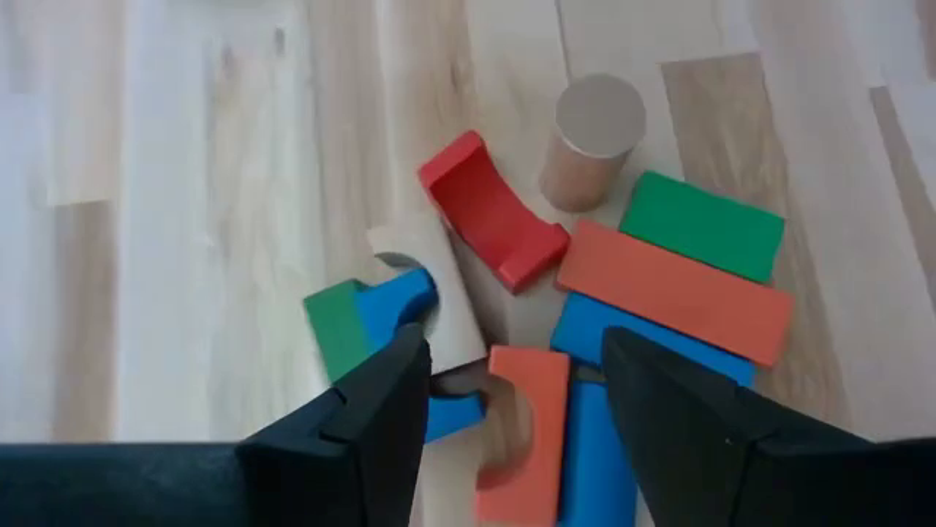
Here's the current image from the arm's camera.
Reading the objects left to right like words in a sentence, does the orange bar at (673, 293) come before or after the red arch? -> after
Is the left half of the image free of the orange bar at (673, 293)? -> yes
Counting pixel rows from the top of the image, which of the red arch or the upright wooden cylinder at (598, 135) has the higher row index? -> the red arch
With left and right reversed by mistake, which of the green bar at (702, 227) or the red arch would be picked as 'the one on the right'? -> the red arch
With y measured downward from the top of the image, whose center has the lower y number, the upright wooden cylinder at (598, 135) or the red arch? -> the upright wooden cylinder
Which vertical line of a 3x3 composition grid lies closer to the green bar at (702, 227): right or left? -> right
